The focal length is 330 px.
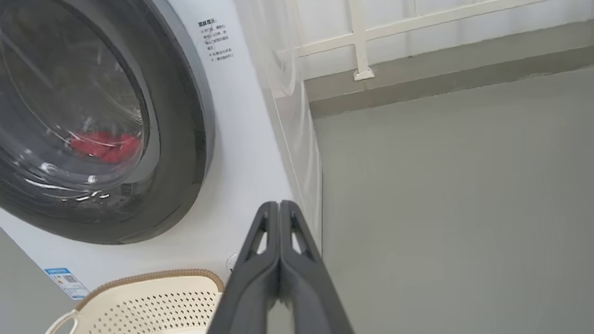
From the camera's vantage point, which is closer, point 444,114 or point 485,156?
point 485,156

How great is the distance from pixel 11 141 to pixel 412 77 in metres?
1.173

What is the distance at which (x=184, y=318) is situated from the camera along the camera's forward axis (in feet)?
2.005

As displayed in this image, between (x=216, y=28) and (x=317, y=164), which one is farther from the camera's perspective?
(x=317, y=164)

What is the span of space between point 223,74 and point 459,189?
63.2 centimetres

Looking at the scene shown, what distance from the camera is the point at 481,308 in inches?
21.50

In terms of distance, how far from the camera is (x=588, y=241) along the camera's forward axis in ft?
1.978

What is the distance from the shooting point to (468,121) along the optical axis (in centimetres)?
103.2

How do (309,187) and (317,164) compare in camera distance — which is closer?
(309,187)

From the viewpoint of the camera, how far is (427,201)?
787 mm

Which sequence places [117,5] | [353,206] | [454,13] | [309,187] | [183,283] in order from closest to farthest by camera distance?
[117,5], [183,283], [309,187], [353,206], [454,13]

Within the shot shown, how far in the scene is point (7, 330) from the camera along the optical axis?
2.401 feet

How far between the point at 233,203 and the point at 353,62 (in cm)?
105.6

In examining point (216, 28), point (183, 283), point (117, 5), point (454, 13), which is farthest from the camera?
point (454, 13)

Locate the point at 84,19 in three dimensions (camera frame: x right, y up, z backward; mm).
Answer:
(-244, 171, -361)

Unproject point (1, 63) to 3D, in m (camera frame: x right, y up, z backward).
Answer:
(-0.467, 0.166, -0.477)

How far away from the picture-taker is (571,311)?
51.1cm

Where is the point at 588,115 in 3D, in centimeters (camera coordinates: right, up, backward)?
(76.7, 13.5, -91.4)

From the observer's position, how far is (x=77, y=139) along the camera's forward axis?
579mm

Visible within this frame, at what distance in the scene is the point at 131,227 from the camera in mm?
502

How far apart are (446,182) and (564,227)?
24.7 centimetres

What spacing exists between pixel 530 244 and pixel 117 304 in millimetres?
787

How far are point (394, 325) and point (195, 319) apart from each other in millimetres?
367
